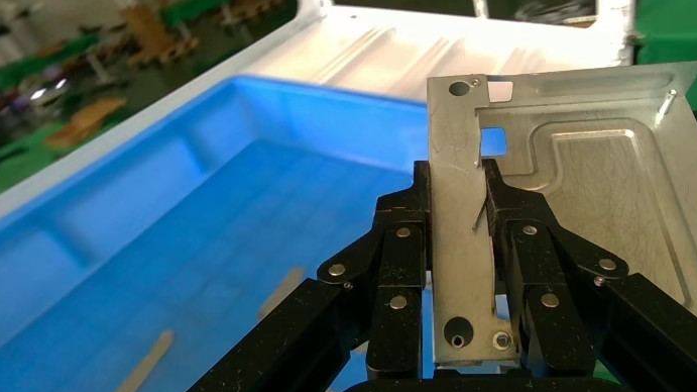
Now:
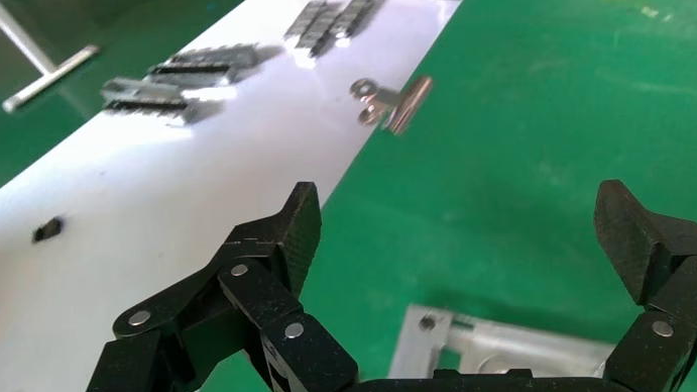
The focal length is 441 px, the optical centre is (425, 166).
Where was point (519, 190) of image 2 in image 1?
out of view
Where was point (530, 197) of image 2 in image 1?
out of view
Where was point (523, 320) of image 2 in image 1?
out of view
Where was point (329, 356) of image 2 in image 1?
on the gripper
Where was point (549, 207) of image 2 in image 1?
out of view
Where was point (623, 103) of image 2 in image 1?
out of view
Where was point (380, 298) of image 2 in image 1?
out of view
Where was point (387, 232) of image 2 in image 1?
out of view
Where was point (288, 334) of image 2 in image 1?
on the gripper
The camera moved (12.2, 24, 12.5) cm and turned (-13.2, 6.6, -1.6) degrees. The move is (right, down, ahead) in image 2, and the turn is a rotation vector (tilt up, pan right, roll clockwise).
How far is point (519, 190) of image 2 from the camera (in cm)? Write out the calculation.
Same point in image 1: out of view, so can't triangulate
Depth by eye ≈ 32.9 cm
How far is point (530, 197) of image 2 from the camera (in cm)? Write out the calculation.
Same point in image 1: out of view, so can't triangulate
Depth by eye ≈ 32.3 cm
